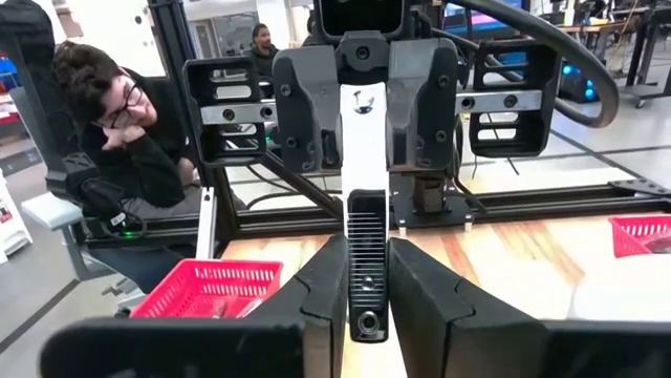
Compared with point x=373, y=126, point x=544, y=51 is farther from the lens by 2.2 inches.
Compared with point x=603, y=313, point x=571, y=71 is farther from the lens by 168.3 inches.
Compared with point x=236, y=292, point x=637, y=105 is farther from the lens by 135.2 inches.
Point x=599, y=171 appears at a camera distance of 27.8 inches.
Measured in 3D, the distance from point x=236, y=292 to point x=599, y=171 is 29.5 inches.
